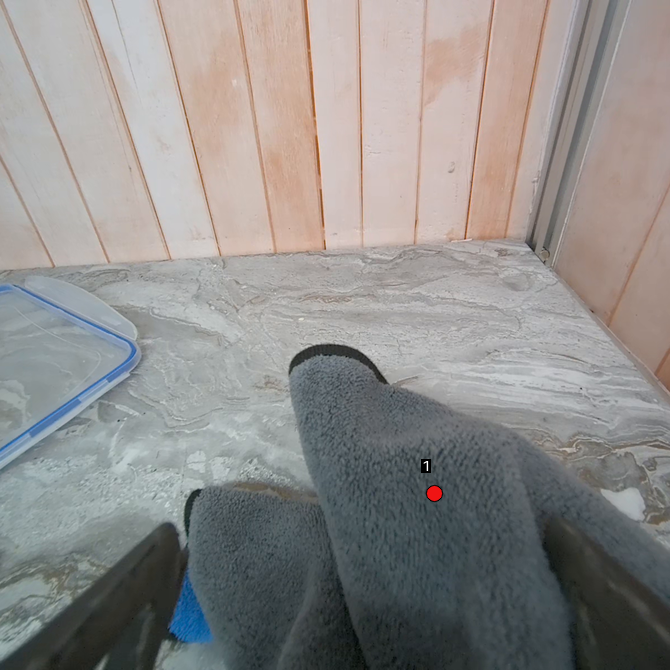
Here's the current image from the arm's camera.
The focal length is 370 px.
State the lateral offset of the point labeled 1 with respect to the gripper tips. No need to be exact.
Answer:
right 14 mm
